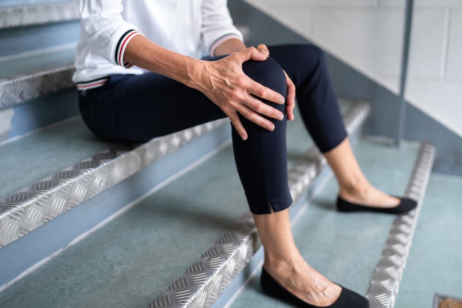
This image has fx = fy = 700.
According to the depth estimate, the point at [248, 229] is 1.82 m from the camera.
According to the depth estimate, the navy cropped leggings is 1.67 m from the camera.
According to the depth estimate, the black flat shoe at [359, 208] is 2.14 m from the camera.
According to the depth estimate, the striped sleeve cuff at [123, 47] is 1.62 m from the camera.
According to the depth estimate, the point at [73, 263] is 1.71 m from the camera.
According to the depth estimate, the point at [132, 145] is 1.89 m from the camera.
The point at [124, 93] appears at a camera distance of 1.75 m.
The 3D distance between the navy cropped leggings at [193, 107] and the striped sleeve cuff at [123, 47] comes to 0.22 m.
